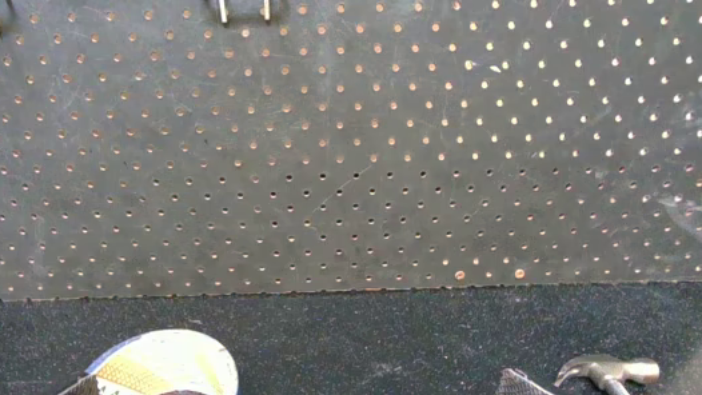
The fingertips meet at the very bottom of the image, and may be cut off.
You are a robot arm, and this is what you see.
For alignment with the tape roll at (x=166, y=362), what lateral step should the arm take?
3.5 in to the left
For alignment with the pegboard at (x=134, y=148), what lateral step should the arm take?
5.1 in to the left
i need the depth for the pegboard at (x=134, y=148)
13.1 in
